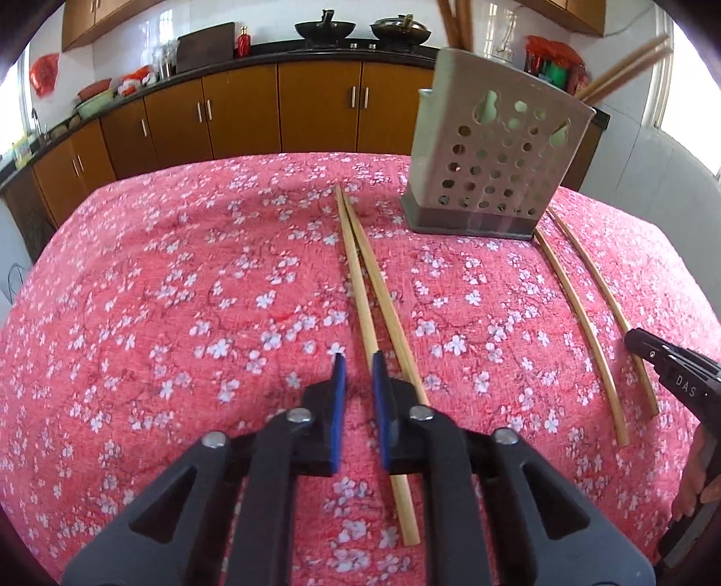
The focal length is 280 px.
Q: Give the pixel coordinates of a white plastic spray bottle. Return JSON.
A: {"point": null}
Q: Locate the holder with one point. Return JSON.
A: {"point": [491, 167]}
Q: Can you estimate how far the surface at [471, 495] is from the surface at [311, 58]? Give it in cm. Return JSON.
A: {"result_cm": 136.8}
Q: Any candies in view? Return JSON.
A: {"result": false}
